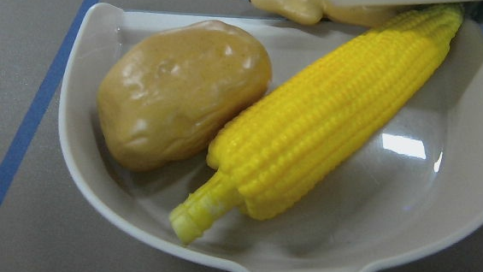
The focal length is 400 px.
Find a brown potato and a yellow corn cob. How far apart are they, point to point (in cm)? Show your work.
Brown potato: at (186, 79), depth ≈ 18.7 cm
Yellow corn cob: at (272, 153), depth ≈ 17.4 cm
Difference across the image ≈ 5.2 cm
Depth difference = 18.7 - 17.4 = 1.3 cm
Total distance = √(difference across the image² + depth difference²) = √(5.2² + 1.3²) = 5.4 cm
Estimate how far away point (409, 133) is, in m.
0.230
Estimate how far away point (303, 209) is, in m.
0.208
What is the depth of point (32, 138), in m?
0.225
